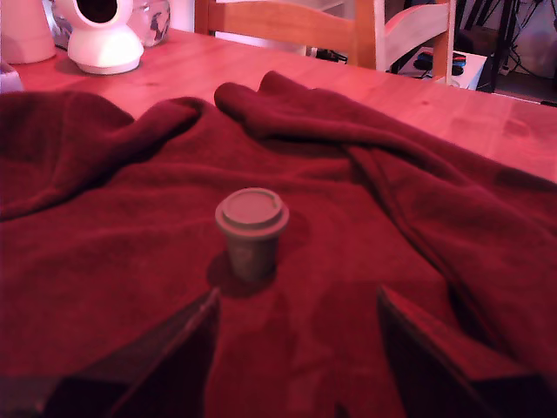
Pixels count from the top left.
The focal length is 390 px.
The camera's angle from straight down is 53 deg.
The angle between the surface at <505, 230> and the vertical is 68 deg.
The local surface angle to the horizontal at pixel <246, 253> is 84 deg.
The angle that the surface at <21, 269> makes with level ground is 1 deg.
